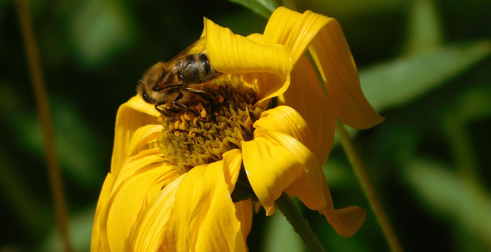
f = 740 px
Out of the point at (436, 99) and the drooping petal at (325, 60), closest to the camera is the drooping petal at (325, 60).
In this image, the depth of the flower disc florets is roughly 11.7 centimeters.
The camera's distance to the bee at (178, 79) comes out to 12.2 centimeters.
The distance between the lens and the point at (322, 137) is 10.9 centimeters.
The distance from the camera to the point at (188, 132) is 11.9 centimeters.
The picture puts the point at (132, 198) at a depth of 11.7 centimeters.
